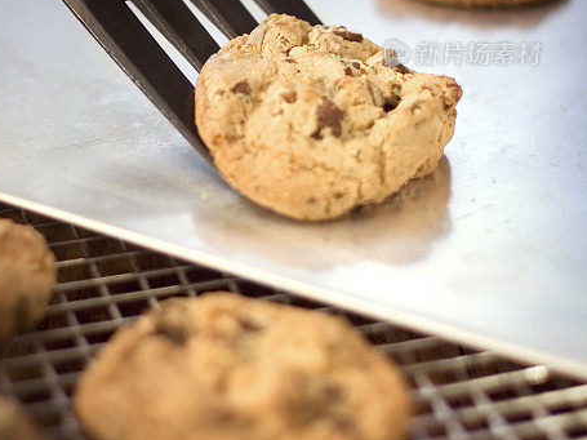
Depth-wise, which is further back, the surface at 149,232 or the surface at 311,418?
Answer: The surface at 149,232.
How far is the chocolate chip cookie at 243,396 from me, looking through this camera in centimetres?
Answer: Approx. 41.8 cm.
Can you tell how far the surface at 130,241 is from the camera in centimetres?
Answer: Approx. 48.4 cm.
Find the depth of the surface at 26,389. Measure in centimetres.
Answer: Approx. 44.0 cm.
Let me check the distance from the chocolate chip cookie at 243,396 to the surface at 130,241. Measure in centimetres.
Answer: Approx. 7.8 cm.
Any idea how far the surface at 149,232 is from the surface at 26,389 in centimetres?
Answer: Approx. 6.1 cm.
